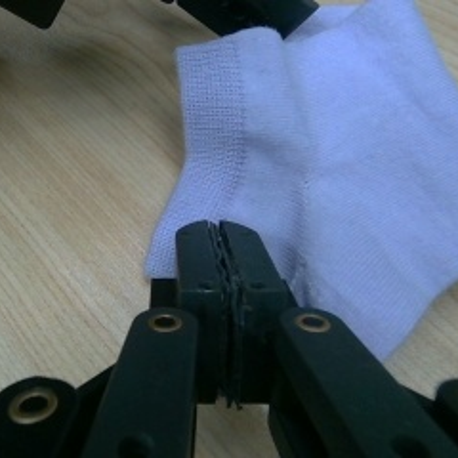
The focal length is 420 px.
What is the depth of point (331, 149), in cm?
9.6
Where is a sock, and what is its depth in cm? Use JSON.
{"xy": [344, 157], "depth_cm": 9.5}
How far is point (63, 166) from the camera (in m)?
0.13
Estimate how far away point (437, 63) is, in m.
0.12
